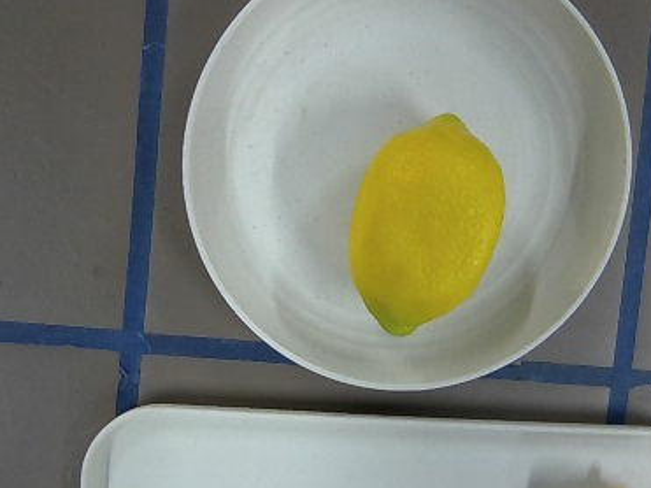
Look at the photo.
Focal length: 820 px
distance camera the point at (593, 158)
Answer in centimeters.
37.5
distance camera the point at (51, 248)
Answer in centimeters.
36.8
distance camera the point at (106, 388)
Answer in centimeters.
38.0
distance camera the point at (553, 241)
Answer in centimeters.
38.4
